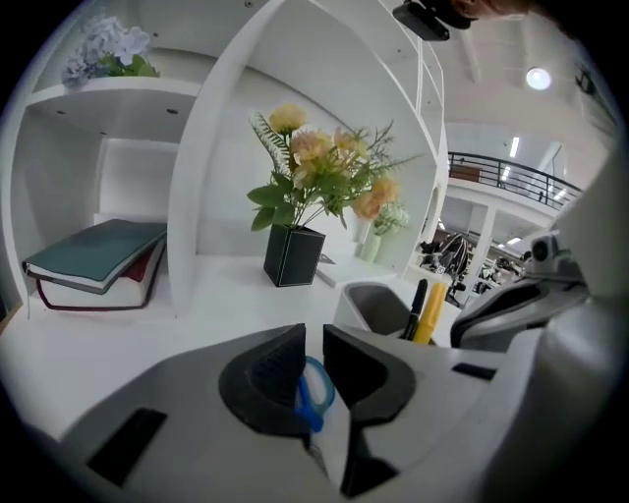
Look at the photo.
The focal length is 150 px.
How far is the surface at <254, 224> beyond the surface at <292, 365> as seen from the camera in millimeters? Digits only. 113
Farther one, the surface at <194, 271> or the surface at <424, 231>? surface at <424, 231>
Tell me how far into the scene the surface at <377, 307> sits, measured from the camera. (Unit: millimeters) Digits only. 195
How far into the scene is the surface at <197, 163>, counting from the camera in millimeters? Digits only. 144
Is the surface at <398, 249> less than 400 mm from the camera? no
